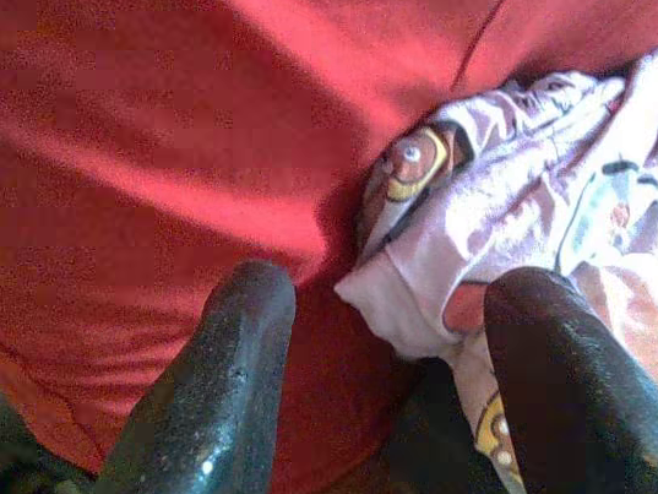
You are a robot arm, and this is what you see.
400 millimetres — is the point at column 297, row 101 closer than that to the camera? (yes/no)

yes

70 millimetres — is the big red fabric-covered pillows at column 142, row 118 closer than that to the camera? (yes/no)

no

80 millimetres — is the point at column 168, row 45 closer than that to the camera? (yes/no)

no

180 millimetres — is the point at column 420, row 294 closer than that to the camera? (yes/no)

no

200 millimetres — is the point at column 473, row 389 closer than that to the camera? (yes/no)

no

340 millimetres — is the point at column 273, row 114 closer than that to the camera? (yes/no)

yes

